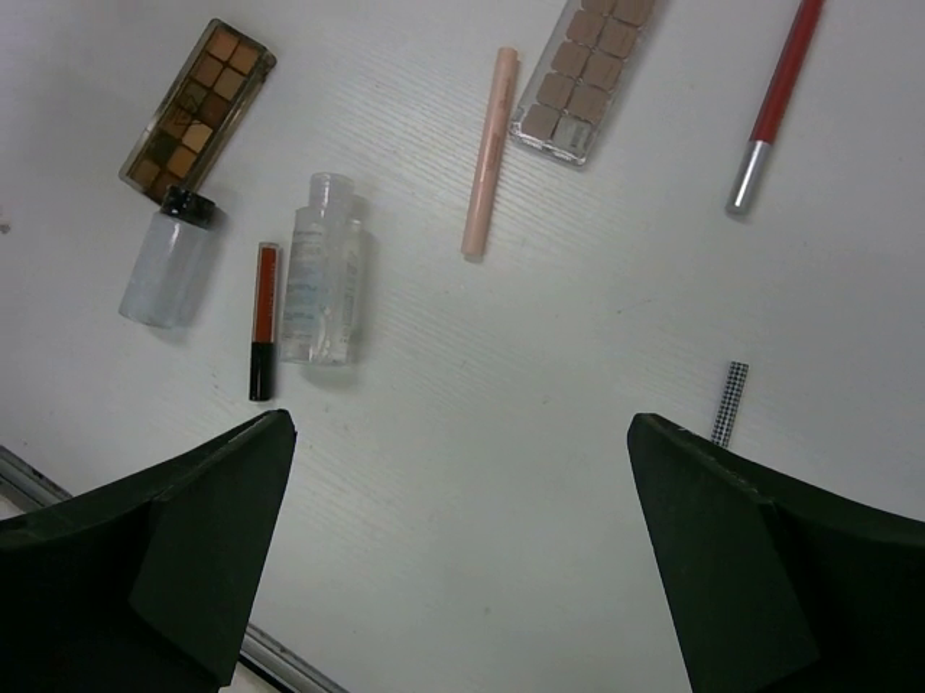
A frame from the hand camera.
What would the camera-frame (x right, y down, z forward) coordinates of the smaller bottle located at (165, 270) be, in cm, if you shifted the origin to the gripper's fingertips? (-18.7, -6.8, 21.3)
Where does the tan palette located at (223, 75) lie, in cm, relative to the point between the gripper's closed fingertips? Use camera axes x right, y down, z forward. (-16.0, -20.4, 23.6)
